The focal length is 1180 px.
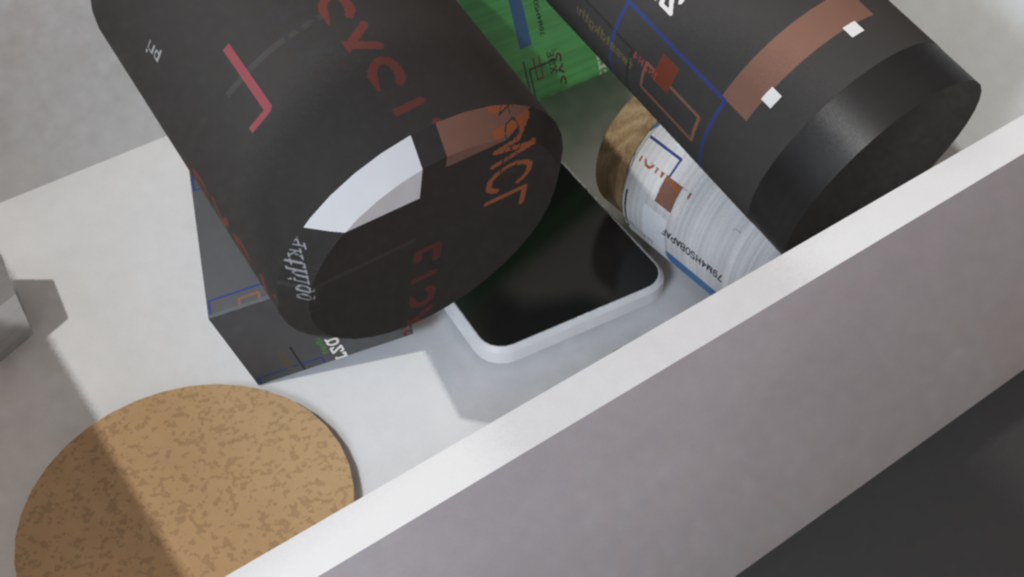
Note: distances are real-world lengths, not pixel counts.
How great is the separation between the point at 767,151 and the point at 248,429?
0.604 feet

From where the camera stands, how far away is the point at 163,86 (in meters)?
0.310

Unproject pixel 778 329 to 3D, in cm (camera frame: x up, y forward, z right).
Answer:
(-0.9, 26.4, 6.0)

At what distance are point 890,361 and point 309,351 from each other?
0.181 metres

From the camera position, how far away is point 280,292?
0.293 meters

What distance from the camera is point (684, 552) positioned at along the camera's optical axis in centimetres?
30.8

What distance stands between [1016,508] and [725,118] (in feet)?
0.507

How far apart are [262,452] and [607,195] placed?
153mm

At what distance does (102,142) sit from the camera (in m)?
0.472

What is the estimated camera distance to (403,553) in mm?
222

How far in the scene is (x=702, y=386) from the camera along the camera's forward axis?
10.14 inches

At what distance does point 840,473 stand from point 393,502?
17.4 cm

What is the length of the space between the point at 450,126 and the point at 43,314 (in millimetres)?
212

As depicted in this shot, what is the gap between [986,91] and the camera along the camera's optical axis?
0.419 metres

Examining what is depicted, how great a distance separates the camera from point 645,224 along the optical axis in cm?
40.7

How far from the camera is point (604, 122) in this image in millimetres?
491

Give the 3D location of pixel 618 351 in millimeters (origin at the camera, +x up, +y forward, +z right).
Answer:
(-13, 245, 22)

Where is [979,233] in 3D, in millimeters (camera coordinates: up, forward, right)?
(14, 303, 120)

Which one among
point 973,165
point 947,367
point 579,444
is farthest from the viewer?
point 947,367

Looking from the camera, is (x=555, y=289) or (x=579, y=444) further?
(x=555, y=289)

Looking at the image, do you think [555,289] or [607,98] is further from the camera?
[607,98]

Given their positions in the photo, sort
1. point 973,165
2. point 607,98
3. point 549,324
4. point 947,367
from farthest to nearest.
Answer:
point 607,98 → point 549,324 → point 947,367 → point 973,165
